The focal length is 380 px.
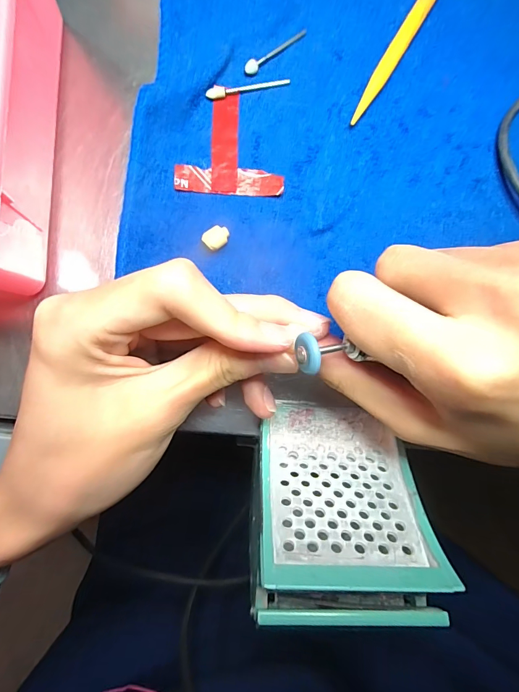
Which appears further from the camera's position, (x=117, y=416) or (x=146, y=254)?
(x=146, y=254)

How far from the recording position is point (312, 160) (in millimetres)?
209

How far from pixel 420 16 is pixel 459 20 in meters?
0.025

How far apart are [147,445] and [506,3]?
0.312 meters

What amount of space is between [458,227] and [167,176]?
16.5cm

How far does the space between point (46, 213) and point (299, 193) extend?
0.440 ft

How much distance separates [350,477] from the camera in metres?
0.182

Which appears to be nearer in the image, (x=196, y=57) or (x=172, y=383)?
(x=172, y=383)

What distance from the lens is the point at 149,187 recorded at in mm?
205

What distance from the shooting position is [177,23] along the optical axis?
207mm

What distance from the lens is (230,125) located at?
20.7 centimetres

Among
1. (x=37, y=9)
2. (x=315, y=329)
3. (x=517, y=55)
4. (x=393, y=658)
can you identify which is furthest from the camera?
(x=517, y=55)

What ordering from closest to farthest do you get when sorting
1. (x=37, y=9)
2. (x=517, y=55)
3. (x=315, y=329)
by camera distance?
(x=315, y=329)
(x=37, y=9)
(x=517, y=55)

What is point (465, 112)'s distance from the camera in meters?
0.216

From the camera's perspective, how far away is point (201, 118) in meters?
0.207

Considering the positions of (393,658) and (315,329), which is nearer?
(315,329)

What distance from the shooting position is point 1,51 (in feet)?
0.468

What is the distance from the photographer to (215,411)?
0.726 ft

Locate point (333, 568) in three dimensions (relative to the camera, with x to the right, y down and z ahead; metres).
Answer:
(0.029, 0.088, 0.148)

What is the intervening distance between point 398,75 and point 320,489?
0.754 ft

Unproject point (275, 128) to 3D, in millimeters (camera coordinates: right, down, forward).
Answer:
(9, -121, 210)

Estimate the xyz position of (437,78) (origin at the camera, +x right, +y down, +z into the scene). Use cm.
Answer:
(10.2, -15.3, 21.6)

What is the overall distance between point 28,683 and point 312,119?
1.411ft
